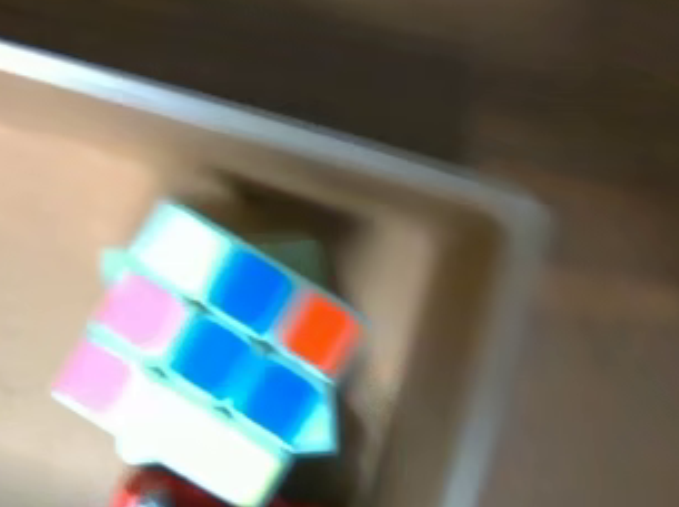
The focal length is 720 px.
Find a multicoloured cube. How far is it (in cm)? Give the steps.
Pixel: (210, 361)
Endpoints: (104, 304), (338, 437)
Apparent size = √((338 − 104)² + (437 − 304)²) = 269 px
Real size ≈ 6.8 cm
Depth = focal length × real size ÷ apparent size = 720 × 6.8 ÷ 269 = 18.2 cm
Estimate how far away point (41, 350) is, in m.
0.227
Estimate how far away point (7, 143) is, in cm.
22.4
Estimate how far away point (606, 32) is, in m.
0.228
